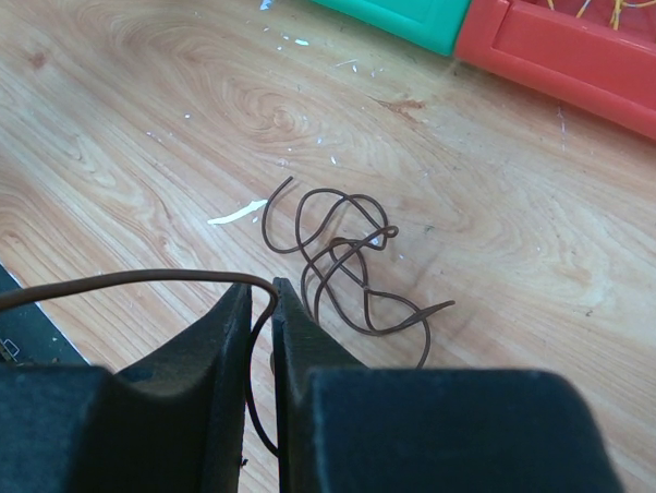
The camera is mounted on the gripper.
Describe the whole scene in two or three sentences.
A dark two-fingered gripper is seen from above a light wood-grain surface, with a brown cord at its fingers and a tangled length of brown cord lying beyond them. A green bin and a red bin with thin yellow and white strands inside sit at the top right. Small white scraps are scattered on the surface, and part of a dark object shows at the left edge.

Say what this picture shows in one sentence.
It shows a dark gripper over a wood-grain tabletop with brown cord at its fingers, more cord tangled in front of it, and green and red bins at the top right.

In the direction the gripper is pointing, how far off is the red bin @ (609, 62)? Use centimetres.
7.7

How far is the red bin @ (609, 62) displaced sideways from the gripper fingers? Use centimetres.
right by 12.7

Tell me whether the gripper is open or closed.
The gripper is nearly closed, with only a narrow gap between its fingers.

